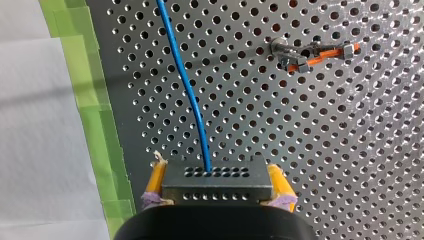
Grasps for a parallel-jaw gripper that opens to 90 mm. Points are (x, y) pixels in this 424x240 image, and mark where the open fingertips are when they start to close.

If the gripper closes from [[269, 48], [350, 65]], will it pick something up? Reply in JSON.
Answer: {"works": true}

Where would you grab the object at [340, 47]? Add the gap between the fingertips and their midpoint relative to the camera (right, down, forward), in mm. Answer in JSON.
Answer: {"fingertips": [[304, 30], [314, 77]], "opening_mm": 30, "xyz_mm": [62, -47, 194]}

